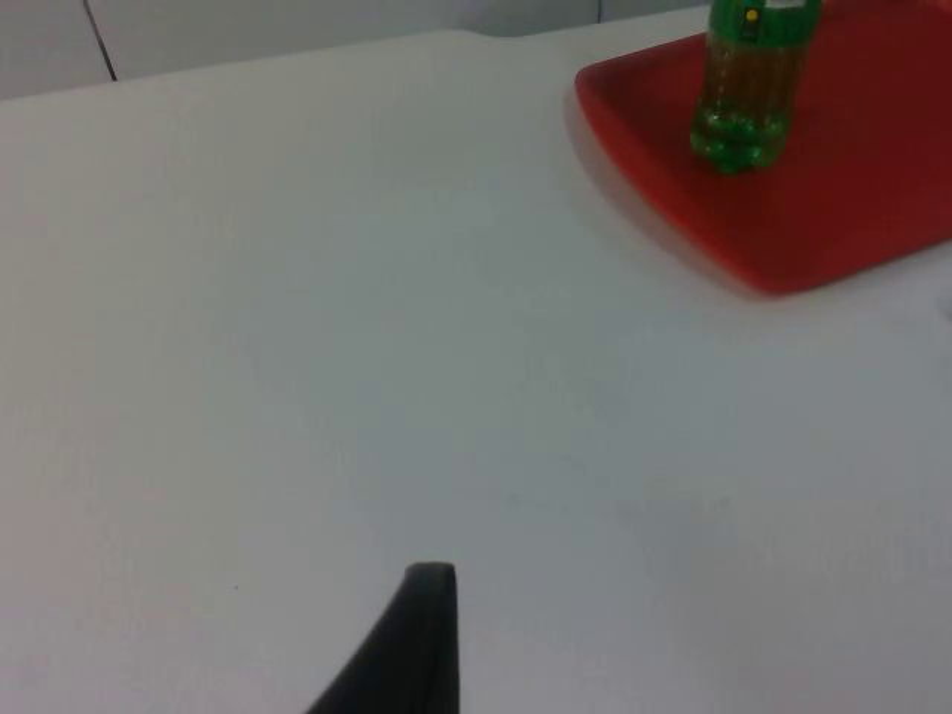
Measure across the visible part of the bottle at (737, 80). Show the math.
Physical size ≈ 5.5 cm
Endpoints: (705, 75), (794, 89)
Size in the image = √((794 - 705)² + (89 - 75)²) = 90 px
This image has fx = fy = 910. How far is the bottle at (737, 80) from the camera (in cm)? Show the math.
Distance = focal length × physical size / size in the image = 910 × 5.5 / 90 = 55.6 cm
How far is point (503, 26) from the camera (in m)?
0.761
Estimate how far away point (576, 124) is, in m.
0.665
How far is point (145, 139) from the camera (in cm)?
65.8
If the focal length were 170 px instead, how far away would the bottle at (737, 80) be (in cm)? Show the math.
Distance = focal length × physical size / size in the image = 170 × 5.5 / 90 = 10.4 cm
